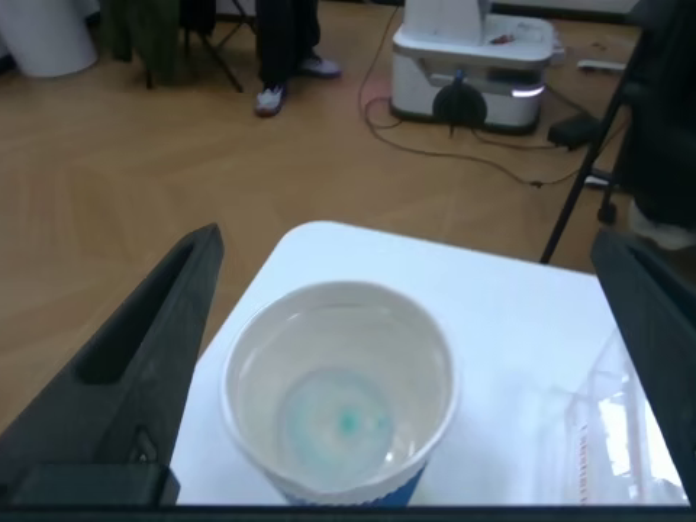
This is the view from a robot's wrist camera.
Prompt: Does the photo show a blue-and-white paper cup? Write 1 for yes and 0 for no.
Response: 1

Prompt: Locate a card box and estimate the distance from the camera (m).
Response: Not in frame

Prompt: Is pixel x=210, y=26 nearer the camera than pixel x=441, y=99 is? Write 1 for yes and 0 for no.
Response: 0

